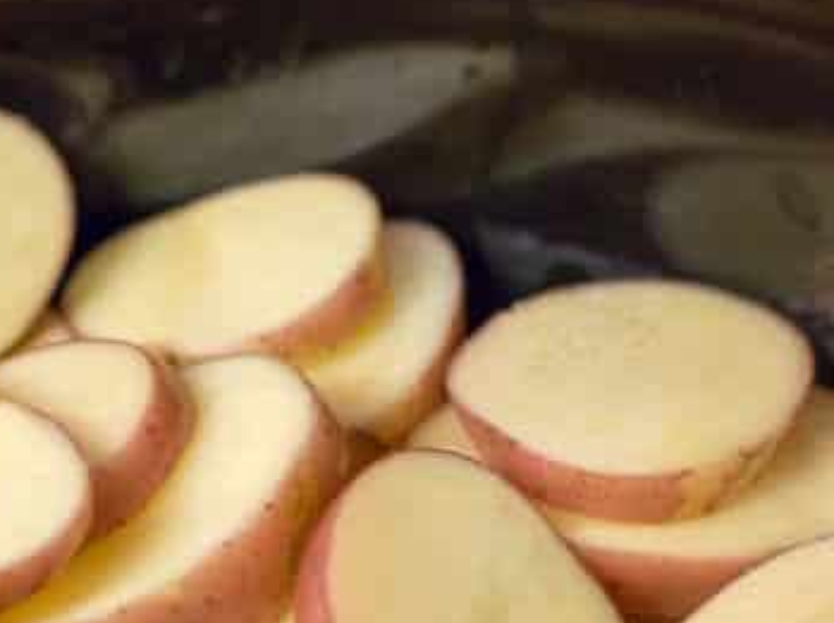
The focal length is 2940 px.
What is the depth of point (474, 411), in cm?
50.4
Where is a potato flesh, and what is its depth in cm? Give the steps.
Position in the image: (636, 378)
Endpoints: (450, 378), (808, 378)
Size in the image = 808 - 450 = 358 px
Actual size ≈ 6.2 cm
Depth = focal length * actual size / size in the image = 2940 * 6.2 / 358 = 50.9 cm
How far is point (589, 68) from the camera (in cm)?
52.2
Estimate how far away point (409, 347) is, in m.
0.523
